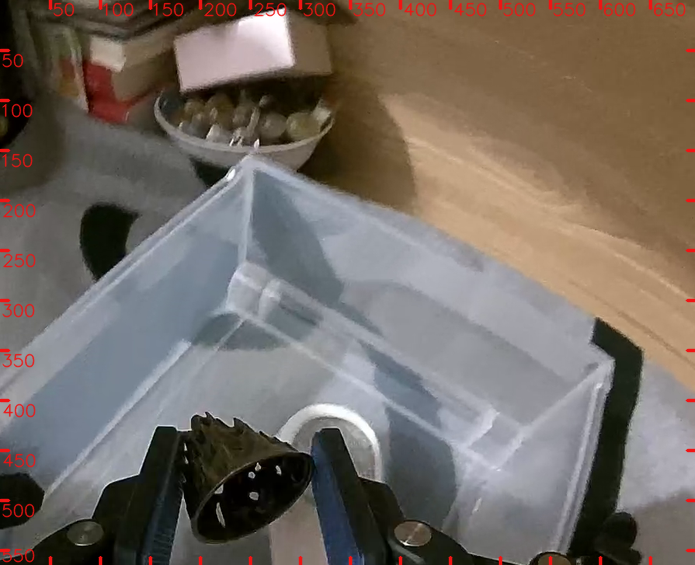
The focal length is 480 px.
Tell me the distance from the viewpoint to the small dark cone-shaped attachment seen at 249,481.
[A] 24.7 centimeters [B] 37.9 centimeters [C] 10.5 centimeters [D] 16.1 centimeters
[C] 10.5 centimeters
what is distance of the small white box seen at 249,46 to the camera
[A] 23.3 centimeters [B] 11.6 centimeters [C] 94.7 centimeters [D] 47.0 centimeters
[A] 23.3 centimeters
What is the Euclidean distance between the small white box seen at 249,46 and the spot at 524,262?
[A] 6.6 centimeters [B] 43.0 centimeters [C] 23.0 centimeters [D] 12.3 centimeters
[C] 23.0 centimeters
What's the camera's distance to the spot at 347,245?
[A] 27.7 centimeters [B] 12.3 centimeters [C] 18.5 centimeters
[C] 18.5 centimeters
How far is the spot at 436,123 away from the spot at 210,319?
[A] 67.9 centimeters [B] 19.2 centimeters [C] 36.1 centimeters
[B] 19.2 centimeters
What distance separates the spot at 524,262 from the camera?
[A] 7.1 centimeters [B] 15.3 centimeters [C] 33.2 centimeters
[C] 33.2 centimeters
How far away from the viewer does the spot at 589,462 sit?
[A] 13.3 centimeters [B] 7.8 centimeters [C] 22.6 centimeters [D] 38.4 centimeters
[A] 13.3 centimeters
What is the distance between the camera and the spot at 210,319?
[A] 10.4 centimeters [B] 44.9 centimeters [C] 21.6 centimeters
[C] 21.6 centimeters
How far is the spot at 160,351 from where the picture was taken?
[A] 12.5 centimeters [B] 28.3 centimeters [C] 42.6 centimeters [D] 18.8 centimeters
[D] 18.8 centimeters
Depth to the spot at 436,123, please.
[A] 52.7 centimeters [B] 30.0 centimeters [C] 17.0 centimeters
[B] 30.0 centimeters
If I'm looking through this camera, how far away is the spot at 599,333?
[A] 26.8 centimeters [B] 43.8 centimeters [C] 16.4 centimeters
[A] 26.8 centimeters
